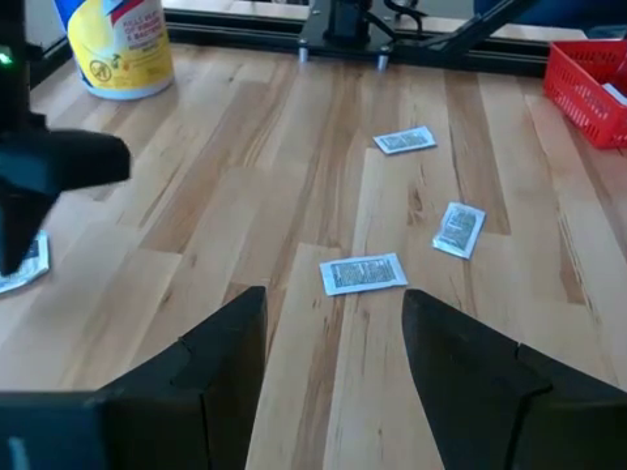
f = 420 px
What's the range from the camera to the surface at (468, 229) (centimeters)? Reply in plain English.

It's about 36.2 cm away.

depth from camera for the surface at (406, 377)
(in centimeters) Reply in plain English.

Its depth is about 26.9 cm.

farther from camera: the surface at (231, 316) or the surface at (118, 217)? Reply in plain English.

It would be the surface at (118, 217).

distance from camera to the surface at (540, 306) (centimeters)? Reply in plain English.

It's 31.0 cm away.

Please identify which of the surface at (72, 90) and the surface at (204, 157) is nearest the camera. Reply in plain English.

The surface at (204, 157) is nearer.

